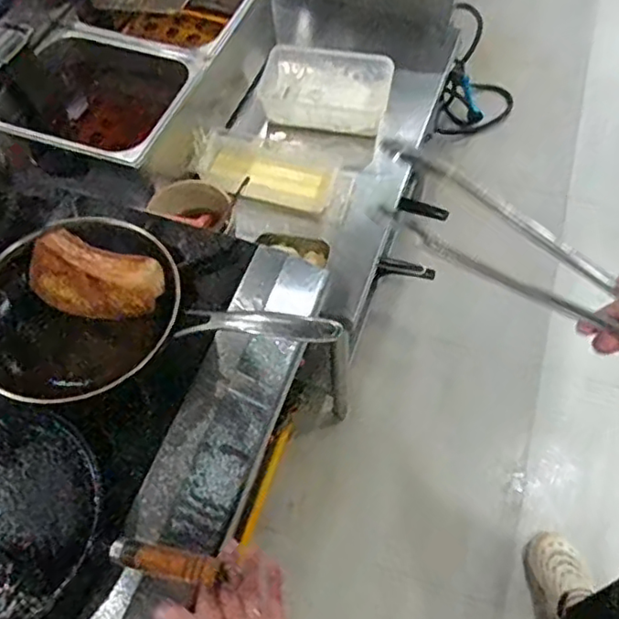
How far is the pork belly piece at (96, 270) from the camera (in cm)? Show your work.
Edge pixels: (32, 249), (164, 292)
Physical size ≈ 16.7 cm
Apparent size = √((164 - 32)² + (292 - 249)²) = 139 px
Focal length ≈ 610 px
Depth = focal length · physical size / apparent size = 610 · 16.7 / 139 = 73.3 cm
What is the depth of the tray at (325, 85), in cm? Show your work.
Edge pixels: (259, 82), (389, 98)
Physical size ≈ 26.8 cm
Apparent size = √((389 - 259)² + (98 - 82)²) = 131 px
Depth = focal length · physical size / apparent size = 610 · 26.8 / 131 = 124.8 cm
